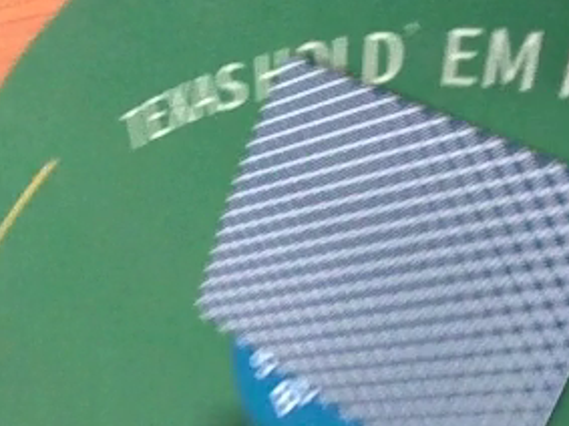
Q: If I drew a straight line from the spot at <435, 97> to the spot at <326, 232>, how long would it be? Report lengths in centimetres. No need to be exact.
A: 4 centimetres.
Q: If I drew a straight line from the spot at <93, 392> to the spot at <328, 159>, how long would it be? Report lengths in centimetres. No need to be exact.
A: 11 centimetres.
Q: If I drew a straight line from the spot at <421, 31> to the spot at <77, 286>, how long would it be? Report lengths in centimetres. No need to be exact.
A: 13 centimetres.
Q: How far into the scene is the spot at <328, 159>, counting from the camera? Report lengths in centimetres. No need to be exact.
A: 17 centimetres.
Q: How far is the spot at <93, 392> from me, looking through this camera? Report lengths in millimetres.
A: 224 millimetres.
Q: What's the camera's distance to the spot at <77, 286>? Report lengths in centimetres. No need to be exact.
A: 23 centimetres.
